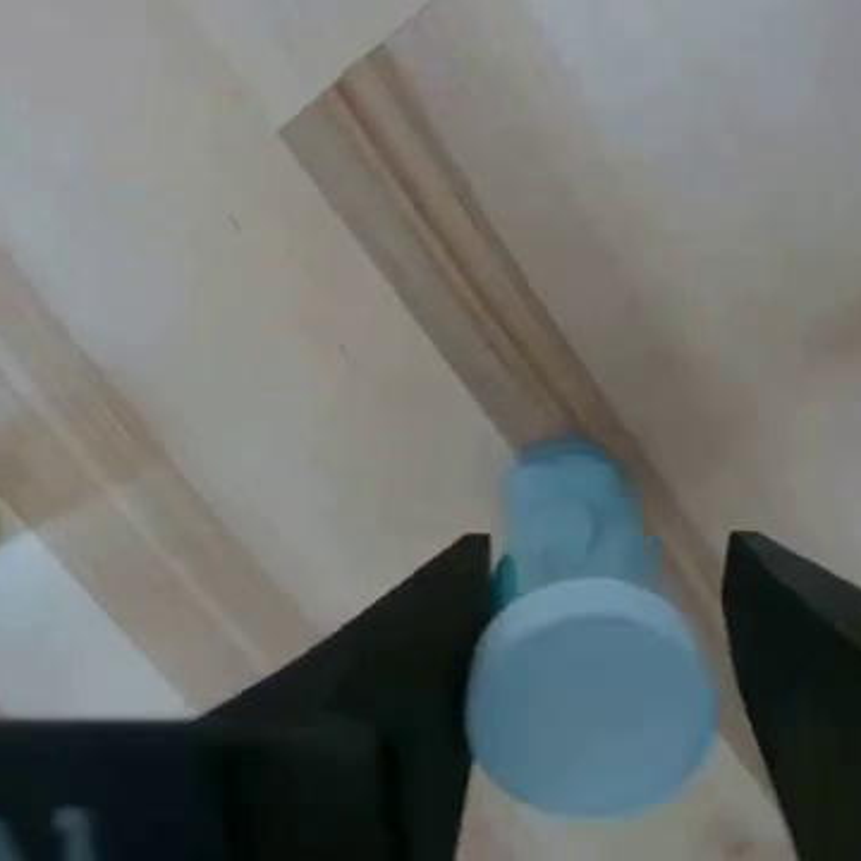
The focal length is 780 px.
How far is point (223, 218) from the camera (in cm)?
12.8
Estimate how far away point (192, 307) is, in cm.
13.3
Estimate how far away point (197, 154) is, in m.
0.125
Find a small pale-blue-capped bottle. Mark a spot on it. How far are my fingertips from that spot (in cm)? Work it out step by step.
Where the fingertips would meet: pixel (612, 569), depth ≈ 10.9 cm
Small pale-blue-capped bottle: pixel (589, 701), depth ≈ 8.0 cm
Ahead = object depth - fingertip depth = 8.0 - 10.9 = -2.9 cm
Right of the fingertips ≈ -0.5 cm
Down from the fingertips ≈ 0.9 cm
Straight-line distance = √(ahead² + right² + down²) = √((-2.9)² + (-0.5)² + 0.9²) = 3.1 cm
